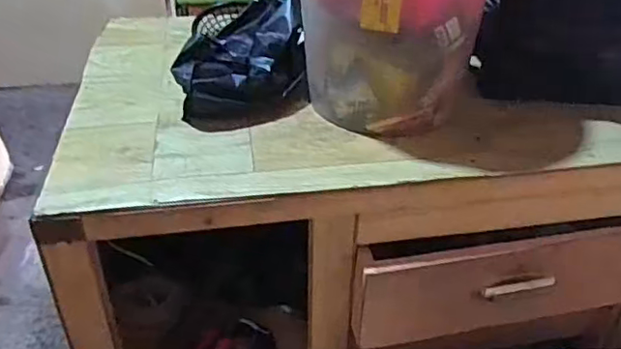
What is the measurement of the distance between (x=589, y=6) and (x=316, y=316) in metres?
0.528

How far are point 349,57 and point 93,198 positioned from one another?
330 mm

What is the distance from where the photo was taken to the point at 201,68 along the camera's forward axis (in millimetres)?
749

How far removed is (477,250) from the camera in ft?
2.354

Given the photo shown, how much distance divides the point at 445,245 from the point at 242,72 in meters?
0.340

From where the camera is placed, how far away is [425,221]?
70.4cm

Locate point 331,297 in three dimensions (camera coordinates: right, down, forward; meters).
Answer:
(0.027, 0.158, 0.761)

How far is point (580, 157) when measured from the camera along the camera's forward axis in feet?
2.330

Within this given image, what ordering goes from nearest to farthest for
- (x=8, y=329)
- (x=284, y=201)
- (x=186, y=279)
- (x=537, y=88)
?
(x=284, y=201) < (x=537, y=88) < (x=186, y=279) < (x=8, y=329)

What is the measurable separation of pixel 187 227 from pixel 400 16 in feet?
1.075

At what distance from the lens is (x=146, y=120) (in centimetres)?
77.7

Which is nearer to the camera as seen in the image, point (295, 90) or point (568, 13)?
point (568, 13)

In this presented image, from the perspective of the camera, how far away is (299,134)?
75.6cm

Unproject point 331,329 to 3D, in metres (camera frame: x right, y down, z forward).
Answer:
(0.029, 0.209, 0.800)

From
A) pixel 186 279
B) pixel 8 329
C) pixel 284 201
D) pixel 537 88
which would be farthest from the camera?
pixel 8 329

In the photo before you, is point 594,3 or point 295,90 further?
point 295,90

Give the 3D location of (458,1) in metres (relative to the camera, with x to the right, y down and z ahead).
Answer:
(0.171, -0.200, 0.659)

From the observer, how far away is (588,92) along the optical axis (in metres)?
0.762

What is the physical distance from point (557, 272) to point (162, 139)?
526mm

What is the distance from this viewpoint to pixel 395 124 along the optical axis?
0.728 metres

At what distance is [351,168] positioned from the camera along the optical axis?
0.679 meters

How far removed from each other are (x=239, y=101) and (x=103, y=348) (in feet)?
1.137
